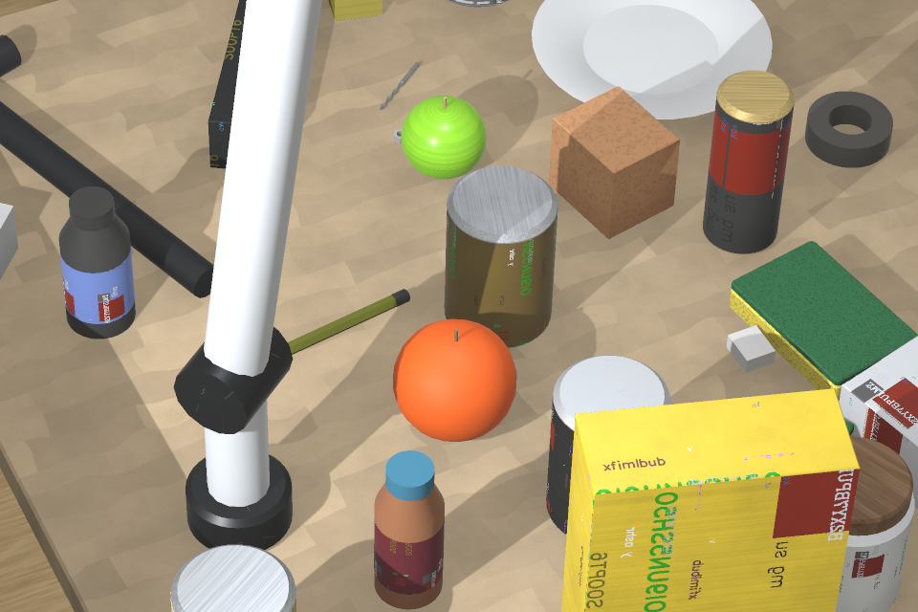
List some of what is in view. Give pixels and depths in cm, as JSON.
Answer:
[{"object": "bottle", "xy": [97, 266], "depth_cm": 208.8}, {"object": "pencil", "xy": [349, 320], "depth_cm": 214.4}]

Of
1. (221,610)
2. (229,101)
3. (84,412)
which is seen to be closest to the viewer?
(221,610)

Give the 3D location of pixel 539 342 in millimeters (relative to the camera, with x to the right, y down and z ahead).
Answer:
(55, 25, 2145)

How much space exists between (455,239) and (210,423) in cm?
24.7

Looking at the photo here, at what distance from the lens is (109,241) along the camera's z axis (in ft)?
6.839

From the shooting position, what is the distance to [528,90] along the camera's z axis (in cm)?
232.6

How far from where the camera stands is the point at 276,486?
200.3 cm

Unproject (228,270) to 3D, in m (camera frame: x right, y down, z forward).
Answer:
(-0.135, -0.021, 1.833)

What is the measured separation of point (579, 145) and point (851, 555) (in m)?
0.411

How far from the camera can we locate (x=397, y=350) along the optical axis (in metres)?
2.137

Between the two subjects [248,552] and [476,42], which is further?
[476,42]

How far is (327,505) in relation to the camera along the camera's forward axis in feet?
6.688

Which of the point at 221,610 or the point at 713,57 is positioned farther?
the point at 713,57

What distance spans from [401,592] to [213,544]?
0.128 meters

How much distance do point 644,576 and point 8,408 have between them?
0.502 metres

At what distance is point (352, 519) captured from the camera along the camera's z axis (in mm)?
2030

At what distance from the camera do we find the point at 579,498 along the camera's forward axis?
1.814m

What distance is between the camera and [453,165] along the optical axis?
7.301ft
